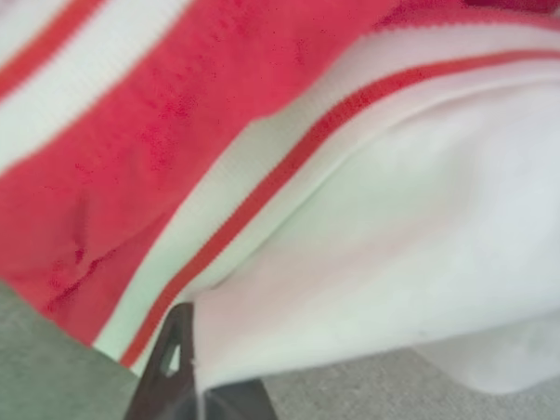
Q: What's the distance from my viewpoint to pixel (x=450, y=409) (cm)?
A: 16.9 cm
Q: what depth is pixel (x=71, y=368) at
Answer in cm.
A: 9.8 cm
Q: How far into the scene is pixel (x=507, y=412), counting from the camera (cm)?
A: 18.9 cm
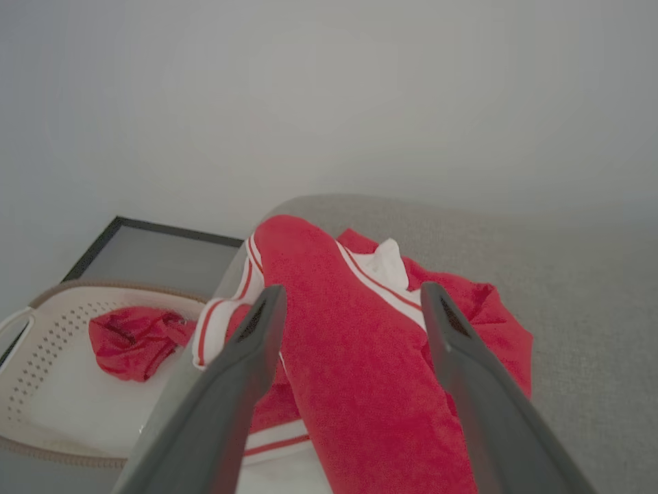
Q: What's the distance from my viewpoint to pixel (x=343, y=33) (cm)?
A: 42.2 cm
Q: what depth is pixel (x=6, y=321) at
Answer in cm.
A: 53.7 cm
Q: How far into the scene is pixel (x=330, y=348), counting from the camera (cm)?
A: 20.0 cm
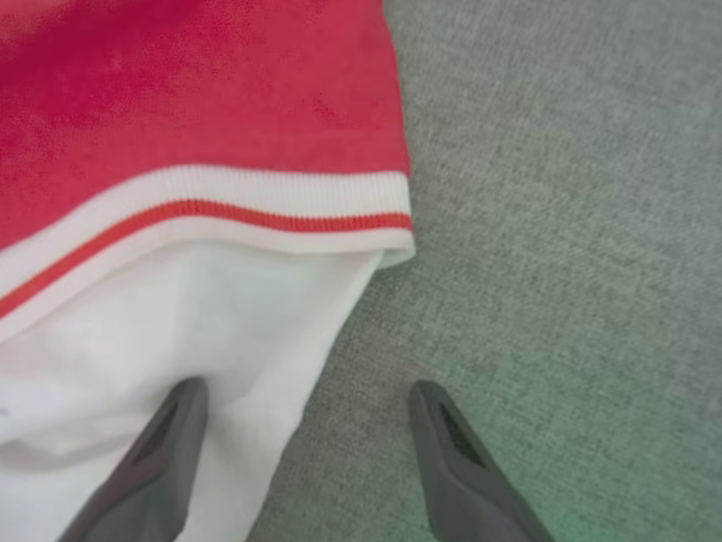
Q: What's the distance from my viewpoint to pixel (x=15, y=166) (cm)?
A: 11.2 cm
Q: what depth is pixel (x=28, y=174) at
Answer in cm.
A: 11.1 cm
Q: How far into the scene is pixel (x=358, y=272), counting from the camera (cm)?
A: 10.7 cm
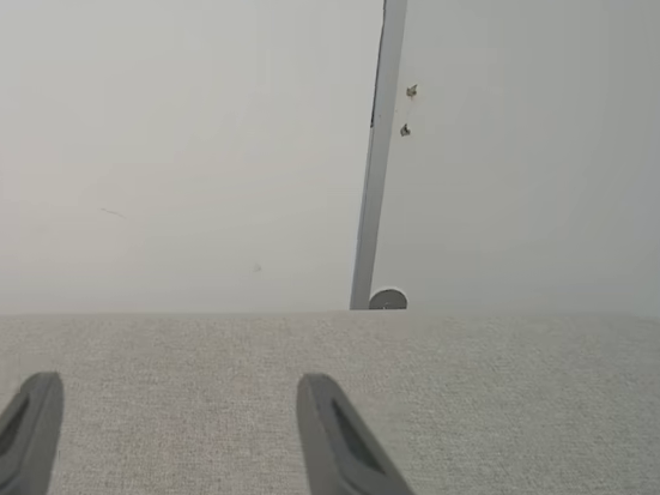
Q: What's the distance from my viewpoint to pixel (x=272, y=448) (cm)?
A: 28.5 cm
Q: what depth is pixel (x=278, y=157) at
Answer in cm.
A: 60.9 cm
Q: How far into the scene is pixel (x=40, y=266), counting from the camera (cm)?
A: 59.6 cm
